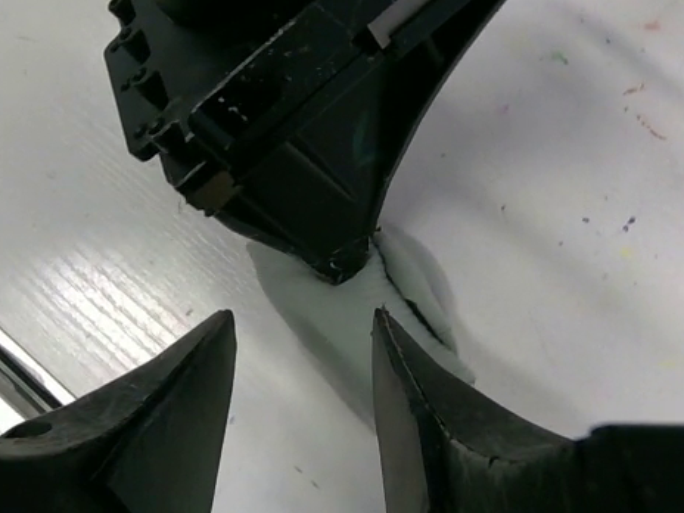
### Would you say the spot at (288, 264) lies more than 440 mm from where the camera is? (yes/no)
No.

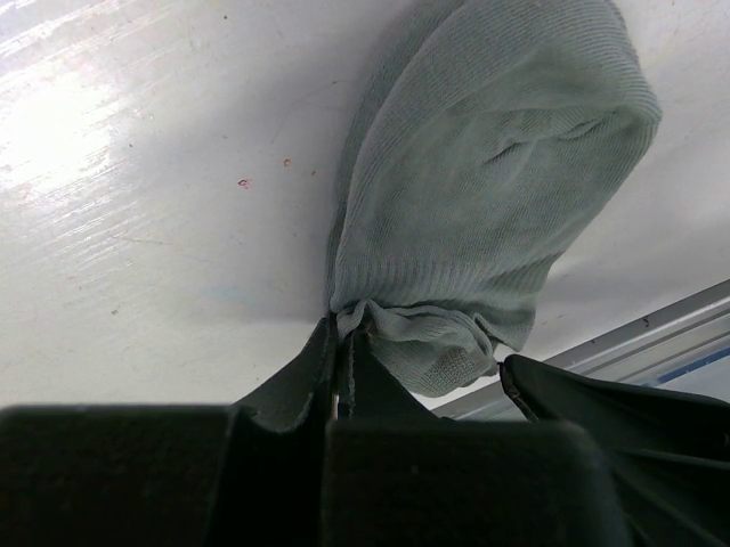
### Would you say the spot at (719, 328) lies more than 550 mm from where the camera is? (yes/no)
No.

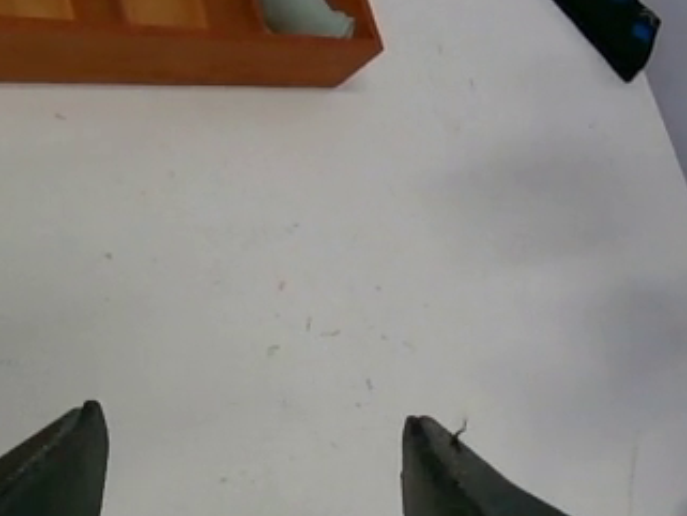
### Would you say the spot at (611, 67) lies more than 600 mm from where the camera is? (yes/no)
Yes.

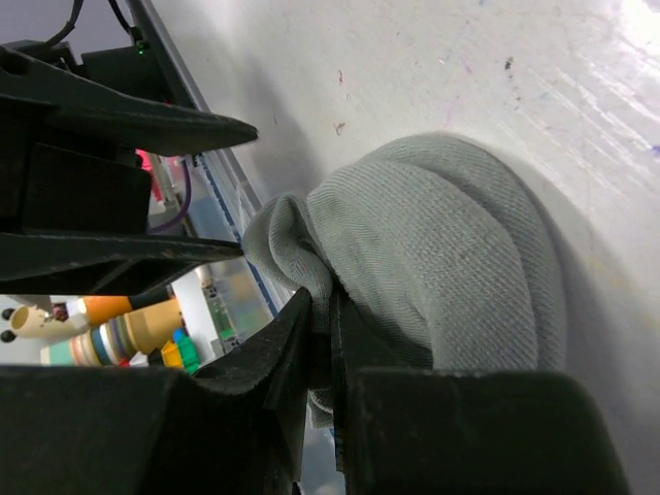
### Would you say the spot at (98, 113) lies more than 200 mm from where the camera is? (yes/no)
No.

